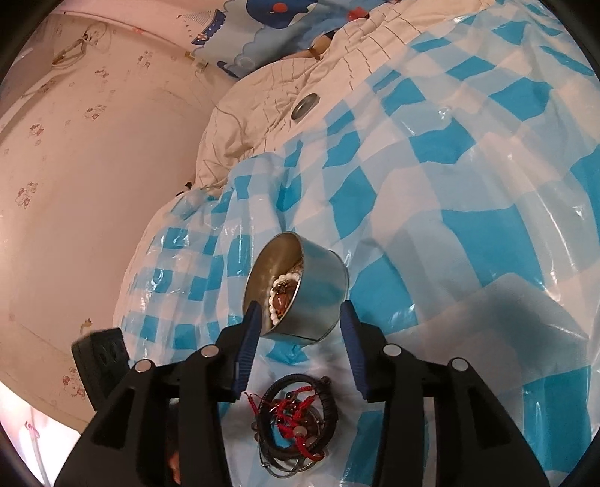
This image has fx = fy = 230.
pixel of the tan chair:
No tan chair in this image
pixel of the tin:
(300, 288)
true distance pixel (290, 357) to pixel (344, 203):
6 in
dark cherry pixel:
No dark cherry in this image
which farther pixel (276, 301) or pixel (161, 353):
Pixel (161, 353)
